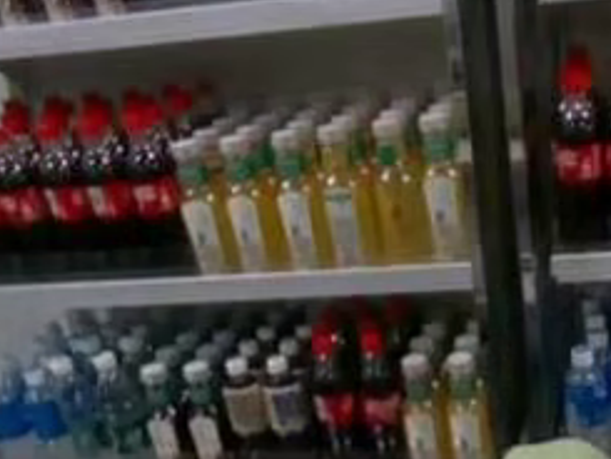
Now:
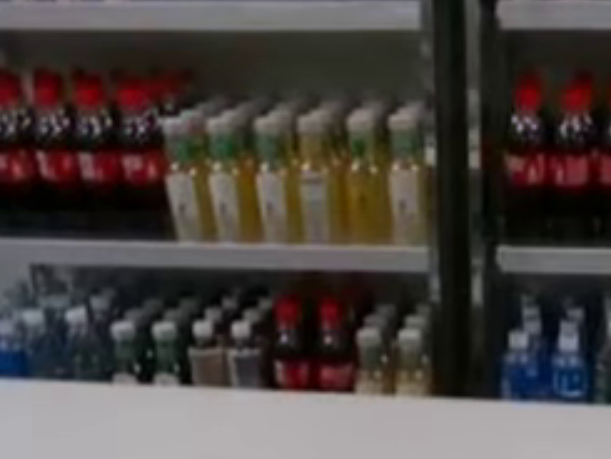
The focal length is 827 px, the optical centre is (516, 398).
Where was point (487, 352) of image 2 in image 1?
[548, 373]
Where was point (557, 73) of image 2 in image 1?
[608, 48]
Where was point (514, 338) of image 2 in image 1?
[578, 354]
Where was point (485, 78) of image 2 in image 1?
[524, 62]
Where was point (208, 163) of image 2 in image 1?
[225, 186]
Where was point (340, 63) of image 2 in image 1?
[365, 59]
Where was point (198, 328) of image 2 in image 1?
[231, 365]
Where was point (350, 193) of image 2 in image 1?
[382, 207]
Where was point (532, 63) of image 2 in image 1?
[579, 39]
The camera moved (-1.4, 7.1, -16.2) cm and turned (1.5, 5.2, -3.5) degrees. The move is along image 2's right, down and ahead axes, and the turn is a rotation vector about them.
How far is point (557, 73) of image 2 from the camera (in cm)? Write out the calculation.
Match in image 1: (608, 48)
Lens distortion: small
Corrected for the turn = (608, 48) rotated by (-1.5, -5.2, 3.5) degrees = (552, 79)
Disparity in y = 79 - 73 = 6 px, too small to triangulate
Depth by eye: about 146.0 cm
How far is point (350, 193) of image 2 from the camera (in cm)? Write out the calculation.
Match in image 1: (382, 207)
Lens distortion: small
Corrected for the turn = (382, 207) rotated by (-1.5, -5.2, 3.5) degrees = (316, 216)
Disparity in x = 316 - 350 = -34 px
Pixels from centre = 316 - 516 = -200 px
Depth = (focal length * move right - pixels from centre * move ahead) / disparity = (827 * (-1.4) - (-200) * (-16.2)) / (-34) = (-1157.8 - 3240) / (-34) = -4397.8 / (-34) = 129.3 cm
